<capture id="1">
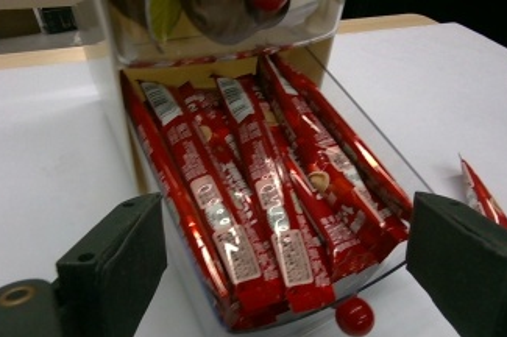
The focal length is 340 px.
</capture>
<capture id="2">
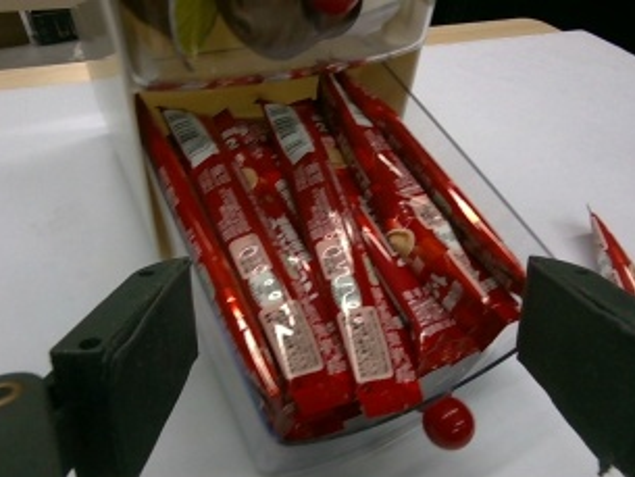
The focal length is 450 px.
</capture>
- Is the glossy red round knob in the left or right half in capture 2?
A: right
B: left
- A
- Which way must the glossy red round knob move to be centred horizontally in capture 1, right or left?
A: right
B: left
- B
